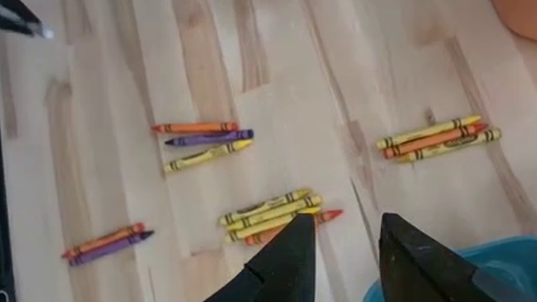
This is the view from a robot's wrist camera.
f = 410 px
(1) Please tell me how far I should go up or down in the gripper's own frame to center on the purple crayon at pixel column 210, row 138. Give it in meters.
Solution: Down by 0.060m.
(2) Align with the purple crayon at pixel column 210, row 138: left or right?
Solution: Left.
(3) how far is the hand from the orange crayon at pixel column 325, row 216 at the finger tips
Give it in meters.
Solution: 0.258m.
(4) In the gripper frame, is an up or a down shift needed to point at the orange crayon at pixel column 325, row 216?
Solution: Down.
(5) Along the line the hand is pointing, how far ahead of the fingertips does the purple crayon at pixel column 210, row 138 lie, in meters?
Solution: 0.291m.
